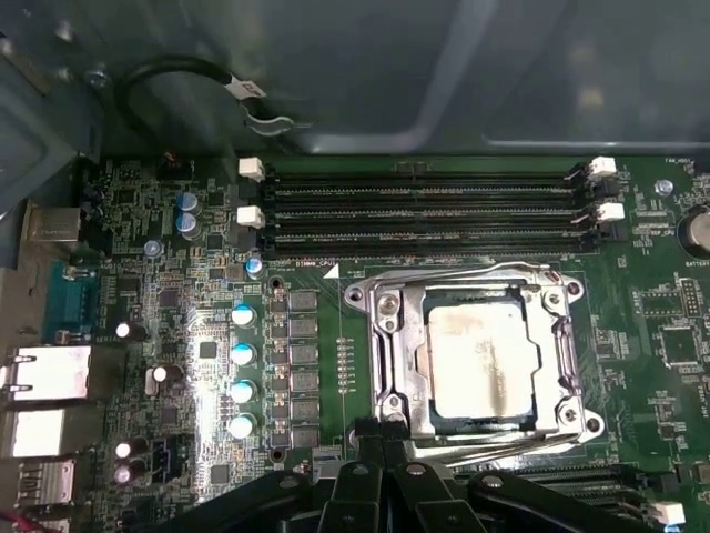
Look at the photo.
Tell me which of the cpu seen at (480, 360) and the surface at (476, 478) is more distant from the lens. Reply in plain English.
Between the surface at (476, 478) and the cpu seen at (480, 360), the one that lies farther from the camera is the cpu seen at (480, 360).
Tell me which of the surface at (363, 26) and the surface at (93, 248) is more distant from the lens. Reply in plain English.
Between the surface at (93, 248) and the surface at (363, 26), the one that lies farther from the camera is the surface at (93, 248).
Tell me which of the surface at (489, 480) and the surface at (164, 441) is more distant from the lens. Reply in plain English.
Between the surface at (164, 441) and the surface at (489, 480), the one that lies farther from the camera is the surface at (164, 441).
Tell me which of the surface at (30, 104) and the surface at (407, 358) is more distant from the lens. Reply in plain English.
Between the surface at (407, 358) and the surface at (30, 104), the one that lies farther from the camera is the surface at (407, 358).
